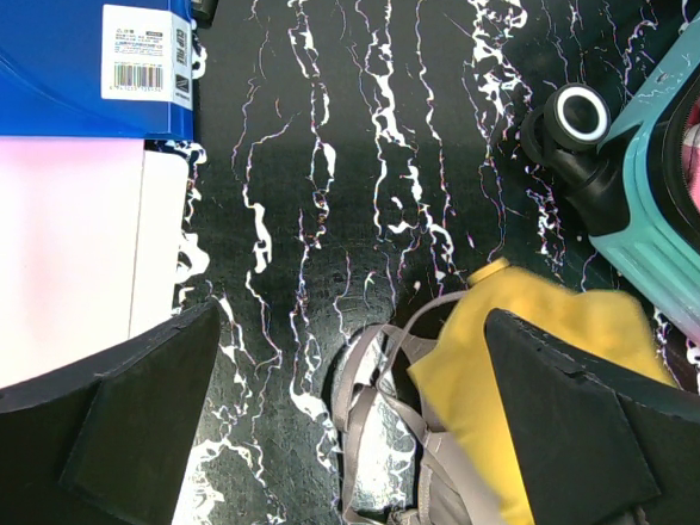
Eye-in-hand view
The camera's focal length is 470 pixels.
I wonder if the point at (675, 303) is further away from the camera than the blue folder at (60, 51). Yes or no?
Yes.
Which is at a greater distance from the camera, the point at (595, 22) or the point at (555, 152)?
The point at (595, 22).
Which sits further from the lens, the point at (485, 16) or the point at (128, 193)?
The point at (485, 16).
